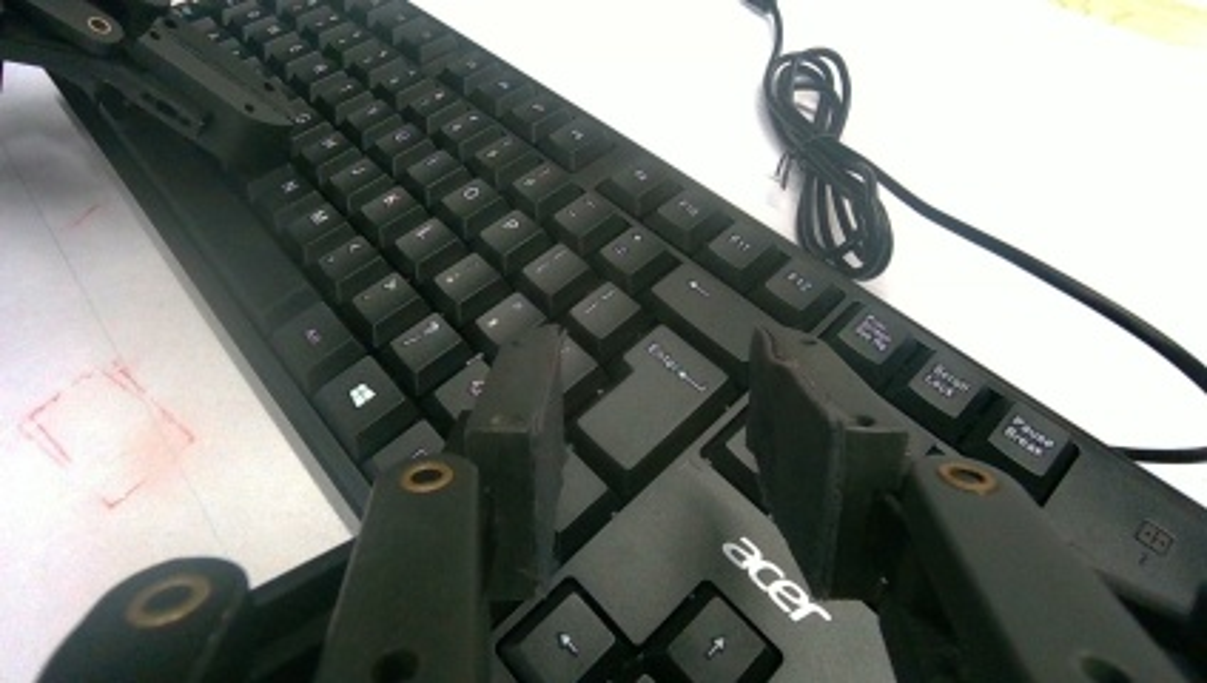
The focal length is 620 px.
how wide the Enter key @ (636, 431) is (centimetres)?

2.0 centimetres

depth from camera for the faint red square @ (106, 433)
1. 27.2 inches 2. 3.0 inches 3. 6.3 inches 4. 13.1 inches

3

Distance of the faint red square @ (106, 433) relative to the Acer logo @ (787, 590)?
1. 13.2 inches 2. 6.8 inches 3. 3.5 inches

2

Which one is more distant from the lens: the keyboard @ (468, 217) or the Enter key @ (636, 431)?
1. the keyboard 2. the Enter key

1

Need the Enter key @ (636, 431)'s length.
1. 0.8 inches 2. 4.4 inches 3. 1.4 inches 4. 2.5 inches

3

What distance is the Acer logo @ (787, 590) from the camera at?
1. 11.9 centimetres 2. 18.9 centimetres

1

